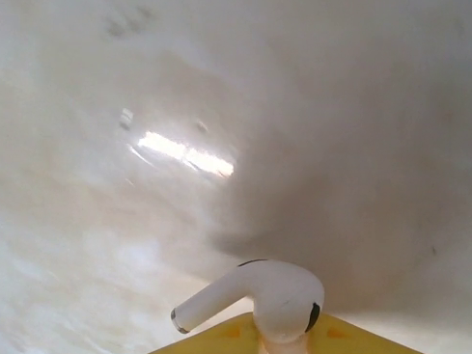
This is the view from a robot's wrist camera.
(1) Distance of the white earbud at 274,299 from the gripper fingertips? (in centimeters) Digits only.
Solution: 1.6
